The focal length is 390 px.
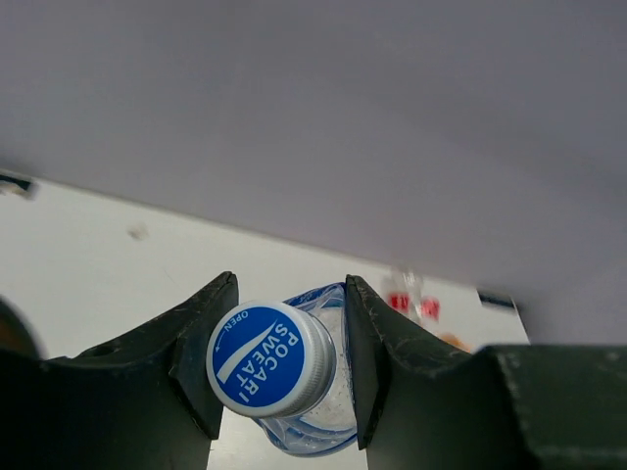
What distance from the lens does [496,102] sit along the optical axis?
0.48 m

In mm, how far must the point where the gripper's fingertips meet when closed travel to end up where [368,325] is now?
60

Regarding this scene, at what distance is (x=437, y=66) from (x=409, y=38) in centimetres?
5.0

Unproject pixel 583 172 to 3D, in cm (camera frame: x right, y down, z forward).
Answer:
(42.5, -10.1, 58.3)

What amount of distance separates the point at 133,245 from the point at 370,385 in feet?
1.84

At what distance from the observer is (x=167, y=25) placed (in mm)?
401

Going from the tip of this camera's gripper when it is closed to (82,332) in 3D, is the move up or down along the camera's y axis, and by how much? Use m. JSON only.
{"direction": "down", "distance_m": 0.101}

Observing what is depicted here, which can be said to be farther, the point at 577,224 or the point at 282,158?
the point at 577,224

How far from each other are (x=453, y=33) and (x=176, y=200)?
44.5cm

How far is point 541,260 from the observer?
0.77 meters

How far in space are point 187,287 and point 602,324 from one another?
813 mm

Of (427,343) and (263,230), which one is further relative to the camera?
(263,230)

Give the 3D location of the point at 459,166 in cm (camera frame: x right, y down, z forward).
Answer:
(22.8, -10.7, 56.8)

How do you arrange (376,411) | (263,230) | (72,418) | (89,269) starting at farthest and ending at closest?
(263,230)
(89,269)
(376,411)
(72,418)

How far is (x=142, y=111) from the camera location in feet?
1.58

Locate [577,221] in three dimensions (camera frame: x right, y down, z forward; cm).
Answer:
(48.3, -3.0, 67.7)

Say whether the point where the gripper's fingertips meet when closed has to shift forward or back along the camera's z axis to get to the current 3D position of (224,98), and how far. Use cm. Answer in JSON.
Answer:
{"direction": "forward", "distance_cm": 32.1}

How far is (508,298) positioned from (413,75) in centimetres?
65.0

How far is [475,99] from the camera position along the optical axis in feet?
1.57

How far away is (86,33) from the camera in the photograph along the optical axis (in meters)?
0.41

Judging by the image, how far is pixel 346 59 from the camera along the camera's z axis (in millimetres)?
436

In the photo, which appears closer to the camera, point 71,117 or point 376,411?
point 376,411

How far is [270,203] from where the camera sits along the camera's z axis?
0.62 metres

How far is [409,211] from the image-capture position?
645 mm

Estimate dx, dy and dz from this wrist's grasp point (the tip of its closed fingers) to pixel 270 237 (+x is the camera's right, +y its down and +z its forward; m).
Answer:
(-0.058, -0.019, 0.541)

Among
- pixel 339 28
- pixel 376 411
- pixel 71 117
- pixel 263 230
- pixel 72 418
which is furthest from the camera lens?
pixel 263 230

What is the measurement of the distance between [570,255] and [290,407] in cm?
85.2
